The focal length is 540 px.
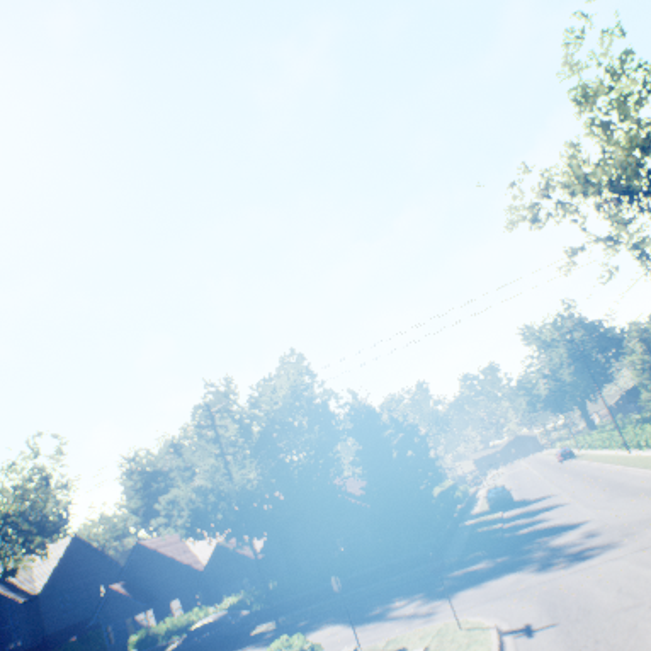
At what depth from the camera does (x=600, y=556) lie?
1585 cm

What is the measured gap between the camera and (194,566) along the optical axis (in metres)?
41.3

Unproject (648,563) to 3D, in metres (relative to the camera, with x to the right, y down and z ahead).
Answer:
(8.59, 6.38, 13.41)

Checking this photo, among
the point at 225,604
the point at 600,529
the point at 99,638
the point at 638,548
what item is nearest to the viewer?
the point at 638,548

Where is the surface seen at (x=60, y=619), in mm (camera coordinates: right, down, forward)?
(-22890, 25866, 46380)

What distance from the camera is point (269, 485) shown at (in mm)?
30552

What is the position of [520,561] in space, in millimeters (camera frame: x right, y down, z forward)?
(7457, 9067, 19457)

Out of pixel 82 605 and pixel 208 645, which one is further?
pixel 82 605

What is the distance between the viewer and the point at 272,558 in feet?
131

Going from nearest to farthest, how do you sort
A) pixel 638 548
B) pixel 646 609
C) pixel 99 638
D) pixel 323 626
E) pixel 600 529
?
pixel 646 609 < pixel 638 548 < pixel 600 529 < pixel 323 626 < pixel 99 638

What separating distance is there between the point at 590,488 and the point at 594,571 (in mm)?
19764

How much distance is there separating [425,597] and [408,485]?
11407 millimetres

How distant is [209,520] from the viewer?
30675 millimetres

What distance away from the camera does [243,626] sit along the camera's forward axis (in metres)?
25.5

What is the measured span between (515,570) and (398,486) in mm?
12256

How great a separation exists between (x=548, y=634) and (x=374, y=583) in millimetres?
17448

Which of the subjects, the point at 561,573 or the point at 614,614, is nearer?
the point at 614,614

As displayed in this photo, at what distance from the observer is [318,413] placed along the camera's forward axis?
35.2m

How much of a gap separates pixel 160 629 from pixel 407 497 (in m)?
16.8

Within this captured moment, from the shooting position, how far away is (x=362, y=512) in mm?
37581

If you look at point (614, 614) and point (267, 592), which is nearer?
point (614, 614)

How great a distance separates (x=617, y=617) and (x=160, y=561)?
130ft

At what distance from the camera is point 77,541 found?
52.1 metres
